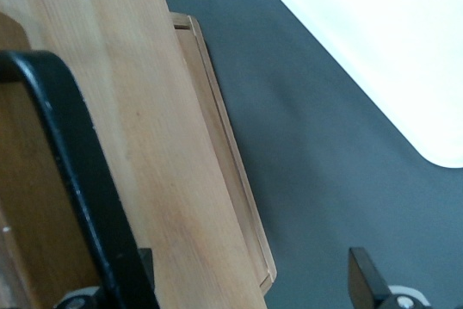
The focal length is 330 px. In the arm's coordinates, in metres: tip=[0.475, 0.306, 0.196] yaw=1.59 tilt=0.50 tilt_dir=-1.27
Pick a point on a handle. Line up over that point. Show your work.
Handle: pixel (76, 166)
Spot straight below the gripper: (357, 141)
Offset right in the image ≈ -0.025 m
Offset up in the image ≈ 0.058 m, ignoring height (the point only appears below the landing spot because of the viewpoint)
Image right, in the arm's axes = (cos(yaw), sin(yaw)) = (cos(1.59), sin(1.59)) = (-0.019, 1.000)
Image up, in the arm's axes = (-sin(yaw), cos(yaw)) = (-1.000, -0.019)
Move = offset right * image right + offset up * image up = -0.025 * (-0.019, 1.000) + 0.058 * (-1.000, -0.019) = (-0.058, -0.026) m
Target = tip + move = (0.475, 0.306) + (-0.058, -0.026) = (0.417, 0.280) m
Length of the move = sqrt((-0.058)^2 + (-0.026)^2) = 0.064 m
Already lined up (within 0.02 m)? 0.064 >= 0.02, so no
